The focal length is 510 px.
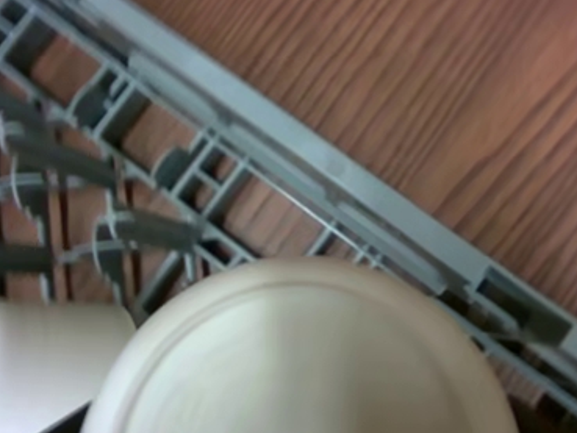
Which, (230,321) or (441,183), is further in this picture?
(441,183)

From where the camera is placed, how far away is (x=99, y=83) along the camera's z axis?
27.7 centimetres

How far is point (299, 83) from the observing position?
0.27 meters

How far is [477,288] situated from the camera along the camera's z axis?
0.15m

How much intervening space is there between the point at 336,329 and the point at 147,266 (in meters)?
0.21

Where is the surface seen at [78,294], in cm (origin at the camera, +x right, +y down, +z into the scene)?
(-10.9, 4.1, 26.7)

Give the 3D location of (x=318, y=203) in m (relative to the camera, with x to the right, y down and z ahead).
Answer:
(0.015, -0.006, 0.252)

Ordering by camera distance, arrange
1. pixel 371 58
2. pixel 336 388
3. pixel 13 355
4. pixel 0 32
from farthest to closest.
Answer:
pixel 0 32, pixel 371 58, pixel 13 355, pixel 336 388

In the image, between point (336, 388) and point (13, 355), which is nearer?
point (336, 388)

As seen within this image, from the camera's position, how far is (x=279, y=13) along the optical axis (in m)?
0.28

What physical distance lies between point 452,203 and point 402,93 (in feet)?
0.21

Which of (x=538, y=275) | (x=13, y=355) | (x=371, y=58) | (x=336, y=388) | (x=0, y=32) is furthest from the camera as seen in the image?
(x=0, y=32)

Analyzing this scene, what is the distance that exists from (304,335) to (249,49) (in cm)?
23.6

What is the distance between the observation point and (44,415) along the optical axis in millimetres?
152

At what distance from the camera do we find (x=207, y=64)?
171 millimetres

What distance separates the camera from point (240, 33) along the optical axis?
278 mm

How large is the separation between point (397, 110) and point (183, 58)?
0.418 ft

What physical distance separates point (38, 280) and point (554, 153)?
27.3 cm

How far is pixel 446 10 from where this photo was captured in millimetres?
266

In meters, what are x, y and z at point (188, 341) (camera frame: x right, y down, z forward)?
(-0.013, 0.017, 0.068)

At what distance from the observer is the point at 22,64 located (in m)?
0.29

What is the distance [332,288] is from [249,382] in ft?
0.06

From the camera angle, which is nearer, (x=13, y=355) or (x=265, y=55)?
(x=13, y=355)
